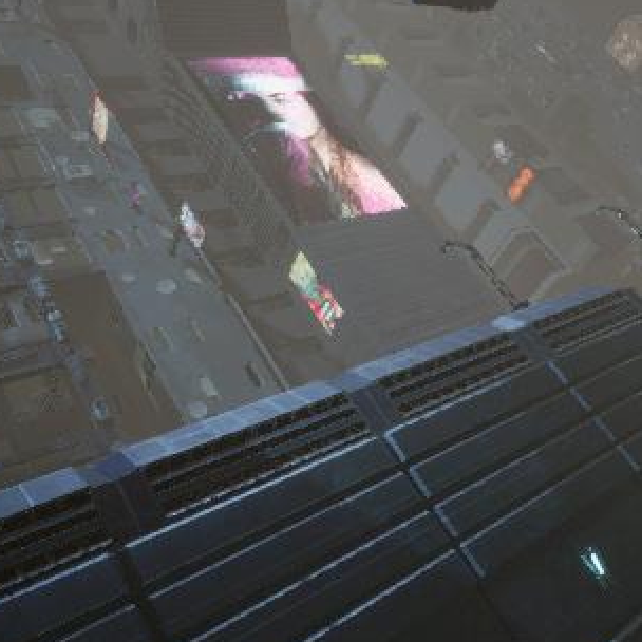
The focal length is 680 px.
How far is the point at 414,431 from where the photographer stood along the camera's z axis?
1488 cm

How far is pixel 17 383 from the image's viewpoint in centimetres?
2807

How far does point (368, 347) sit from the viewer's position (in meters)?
32.3

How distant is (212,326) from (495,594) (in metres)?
20.7

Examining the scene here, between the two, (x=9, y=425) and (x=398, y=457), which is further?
(x=9, y=425)

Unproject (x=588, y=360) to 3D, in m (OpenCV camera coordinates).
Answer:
(7.50, 1.13, 18.62)

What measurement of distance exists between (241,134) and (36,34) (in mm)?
17205

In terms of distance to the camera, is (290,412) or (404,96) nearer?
(290,412)

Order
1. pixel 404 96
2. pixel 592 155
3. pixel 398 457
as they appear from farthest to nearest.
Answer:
pixel 592 155, pixel 404 96, pixel 398 457

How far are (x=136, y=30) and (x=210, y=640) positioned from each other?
4167cm

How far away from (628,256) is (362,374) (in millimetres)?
53201

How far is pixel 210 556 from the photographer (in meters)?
11.6

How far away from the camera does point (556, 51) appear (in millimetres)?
73604

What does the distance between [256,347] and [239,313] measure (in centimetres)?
196

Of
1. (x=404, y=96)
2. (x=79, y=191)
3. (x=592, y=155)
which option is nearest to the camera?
(x=79, y=191)

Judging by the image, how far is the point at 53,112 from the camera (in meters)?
37.0

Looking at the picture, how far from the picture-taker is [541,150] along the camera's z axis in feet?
207

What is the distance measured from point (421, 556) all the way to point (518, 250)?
4969 centimetres

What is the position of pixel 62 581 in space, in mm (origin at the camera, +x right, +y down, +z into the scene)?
(-4056, 4133, 10554)

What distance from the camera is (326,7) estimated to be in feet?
240

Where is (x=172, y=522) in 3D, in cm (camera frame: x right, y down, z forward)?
(-268, 369, 1218)

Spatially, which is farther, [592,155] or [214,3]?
[592,155]

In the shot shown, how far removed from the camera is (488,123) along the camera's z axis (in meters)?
63.4
